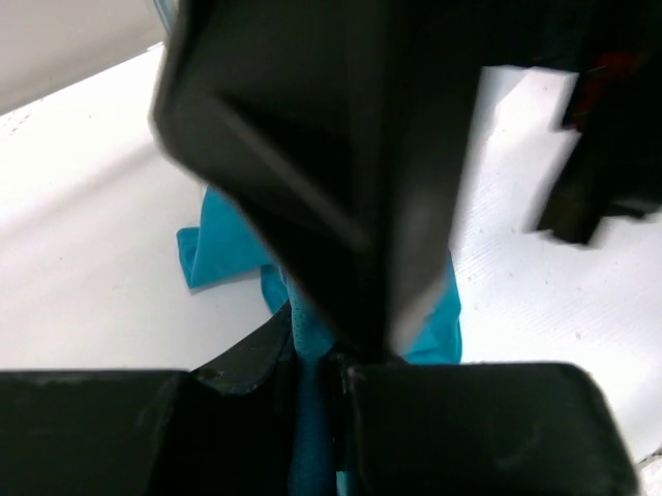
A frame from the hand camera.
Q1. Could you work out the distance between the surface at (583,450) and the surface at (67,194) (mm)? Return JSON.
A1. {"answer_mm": 564}

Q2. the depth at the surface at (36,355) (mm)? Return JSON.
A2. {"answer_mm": 414}

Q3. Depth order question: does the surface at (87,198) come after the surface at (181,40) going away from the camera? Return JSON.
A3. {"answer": true}

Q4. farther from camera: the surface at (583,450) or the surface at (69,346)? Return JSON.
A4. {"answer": "surface at (69,346)"}

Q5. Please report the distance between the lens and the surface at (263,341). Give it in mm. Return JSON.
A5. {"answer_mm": 94}

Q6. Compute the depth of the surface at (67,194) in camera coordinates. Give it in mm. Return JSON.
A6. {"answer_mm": 476}

